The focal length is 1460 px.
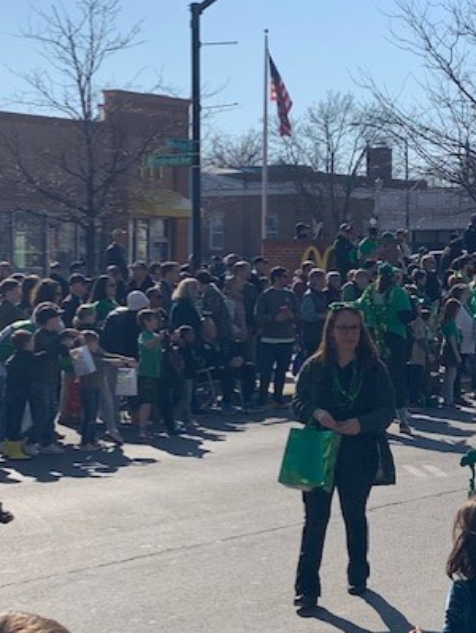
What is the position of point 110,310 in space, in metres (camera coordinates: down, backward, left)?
(-0.08, -17.64, 1.55)

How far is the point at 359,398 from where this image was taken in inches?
339

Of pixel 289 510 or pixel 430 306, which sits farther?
pixel 430 306

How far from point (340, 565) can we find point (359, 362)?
5.48 ft

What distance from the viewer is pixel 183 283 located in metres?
17.9

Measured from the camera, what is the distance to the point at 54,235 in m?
41.0

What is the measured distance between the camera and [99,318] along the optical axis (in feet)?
57.7

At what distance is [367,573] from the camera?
29.2 feet

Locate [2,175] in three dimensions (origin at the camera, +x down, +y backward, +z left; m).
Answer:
(-3.24, -33.38, 5.40)

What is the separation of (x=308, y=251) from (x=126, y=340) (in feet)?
31.8

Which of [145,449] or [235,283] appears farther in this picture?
[235,283]

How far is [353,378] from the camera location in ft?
28.4

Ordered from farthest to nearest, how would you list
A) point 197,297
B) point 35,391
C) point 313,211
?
point 313,211
point 197,297
point 35,391

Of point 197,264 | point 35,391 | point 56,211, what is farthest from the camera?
point 56,211

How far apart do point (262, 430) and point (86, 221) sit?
1191 cm

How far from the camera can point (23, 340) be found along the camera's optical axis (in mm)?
14306

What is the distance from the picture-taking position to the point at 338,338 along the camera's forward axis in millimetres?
8640

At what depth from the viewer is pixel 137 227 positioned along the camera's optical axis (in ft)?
140

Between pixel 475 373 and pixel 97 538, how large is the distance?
1153cm

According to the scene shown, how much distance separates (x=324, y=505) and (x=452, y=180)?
55.6ft

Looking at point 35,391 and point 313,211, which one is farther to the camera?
point 313,211

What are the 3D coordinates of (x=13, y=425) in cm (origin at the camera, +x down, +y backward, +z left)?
(107, -1420, 219)

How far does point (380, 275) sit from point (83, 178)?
11.4 meters
